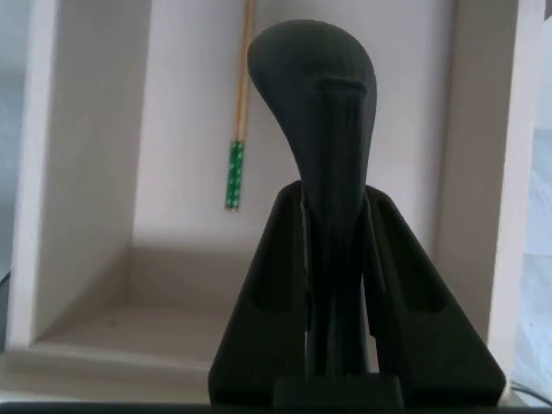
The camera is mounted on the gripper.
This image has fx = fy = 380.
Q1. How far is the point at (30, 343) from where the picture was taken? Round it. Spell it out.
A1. twenty-eight centimetres

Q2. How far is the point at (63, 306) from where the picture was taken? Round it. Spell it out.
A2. thirty-one centimetres

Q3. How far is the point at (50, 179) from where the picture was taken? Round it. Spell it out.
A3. twenty-eight centimetres

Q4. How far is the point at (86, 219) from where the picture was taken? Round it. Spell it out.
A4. thirty-three centimetres

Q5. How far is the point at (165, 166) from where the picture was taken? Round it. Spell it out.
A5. forty-one centimetres

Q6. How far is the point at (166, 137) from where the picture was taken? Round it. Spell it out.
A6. forty-one centimetres

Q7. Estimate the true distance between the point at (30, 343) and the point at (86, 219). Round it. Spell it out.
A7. ten centimetres

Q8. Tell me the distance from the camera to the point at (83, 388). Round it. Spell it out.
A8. twenty-six centimetres

